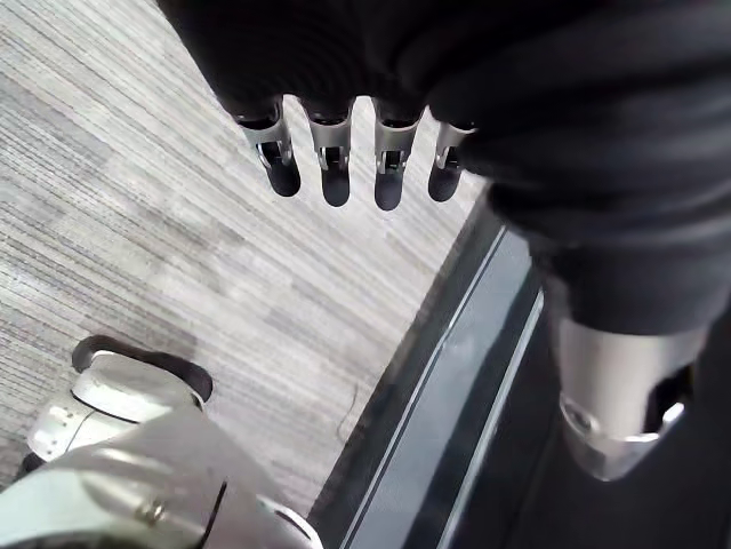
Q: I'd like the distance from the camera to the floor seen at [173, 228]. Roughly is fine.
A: 54 centimeters
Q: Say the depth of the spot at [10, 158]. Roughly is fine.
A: 45 centimeters
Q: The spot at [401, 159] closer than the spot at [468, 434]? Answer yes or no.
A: Yes
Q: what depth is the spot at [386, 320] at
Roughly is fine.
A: 72 centimeters
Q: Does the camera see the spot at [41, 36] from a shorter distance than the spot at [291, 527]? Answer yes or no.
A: No
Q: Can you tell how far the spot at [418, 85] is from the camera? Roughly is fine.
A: 7 centimeters
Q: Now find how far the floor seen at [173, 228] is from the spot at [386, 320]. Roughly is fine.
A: 41 centimeters
